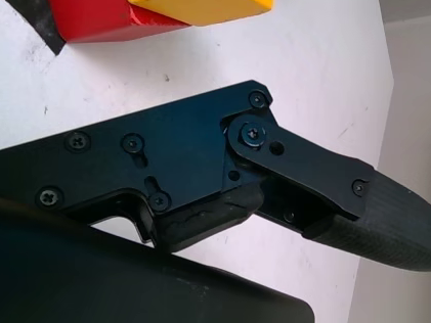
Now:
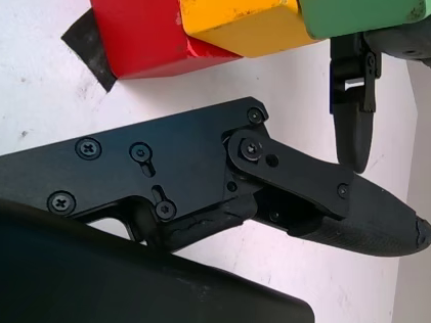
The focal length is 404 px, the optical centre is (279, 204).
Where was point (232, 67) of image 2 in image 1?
[188, 34]
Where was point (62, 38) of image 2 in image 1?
[7, 0]
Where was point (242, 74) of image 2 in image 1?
[199, 40]
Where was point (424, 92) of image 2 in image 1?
[404, 62]
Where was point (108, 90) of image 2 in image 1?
[56, 53]
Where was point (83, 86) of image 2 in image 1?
[30, 48]
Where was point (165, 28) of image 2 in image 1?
out of view
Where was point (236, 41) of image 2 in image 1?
[180, 10]
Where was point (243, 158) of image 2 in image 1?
moved
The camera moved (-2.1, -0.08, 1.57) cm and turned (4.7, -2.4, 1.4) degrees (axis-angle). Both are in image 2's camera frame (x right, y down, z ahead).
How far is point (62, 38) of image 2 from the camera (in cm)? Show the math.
In image 1: (7, 0)
Lens distortion: small
Without the rotation = (7, 0) rotated by (-4.7, 2.4, -1.4) degrees = (36, 51)
Shift in x = 36 − 62 = -26 px
Pixels from centre = 36 − 279 = -243 px
Depth = (focal length × move right − pixels from centre × move ahead) / shift = (404 × (-2.1) − (-243) × 1.57) / (-26) = (-848.4 − (-381.51)) / (-26) = -466.89 / (-26) = 18.0 cm
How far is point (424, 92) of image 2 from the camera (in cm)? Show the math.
In image 1: (404, 62)
Lens distortion: small
Without the rotation = (404, 62) rotated by (-4.7, 2.4, -1.4) degrees = (416, 93)
Shift in x = 416 − 424 = -8 px, too small to triangulate
Depth by eye ≈ 143.1 cm
